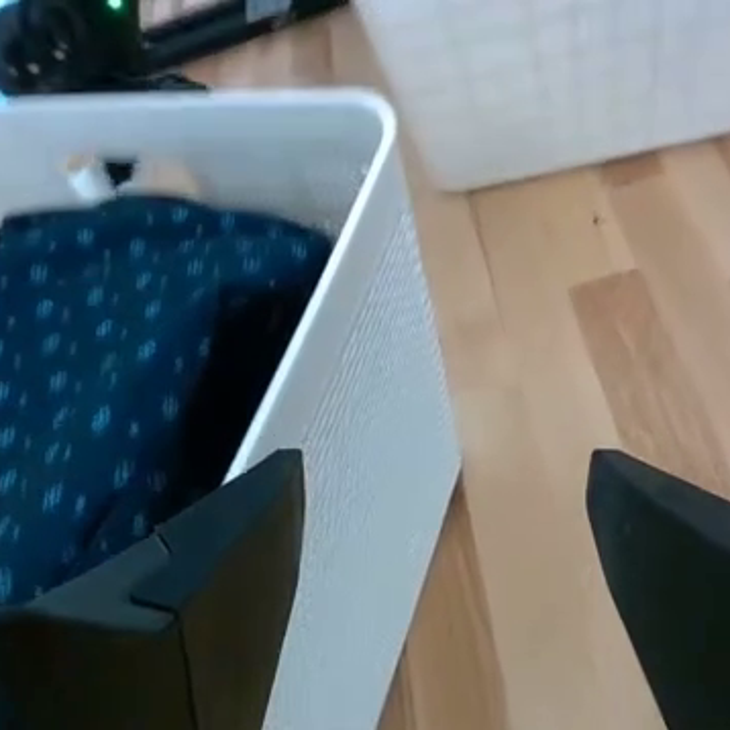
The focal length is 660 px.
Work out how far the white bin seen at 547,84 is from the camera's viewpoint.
16.2 inches
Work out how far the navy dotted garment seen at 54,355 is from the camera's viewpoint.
6.5 inches
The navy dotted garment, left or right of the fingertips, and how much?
left: 3.7 inches
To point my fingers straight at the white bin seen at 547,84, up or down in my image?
up
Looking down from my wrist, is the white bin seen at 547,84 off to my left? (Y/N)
N
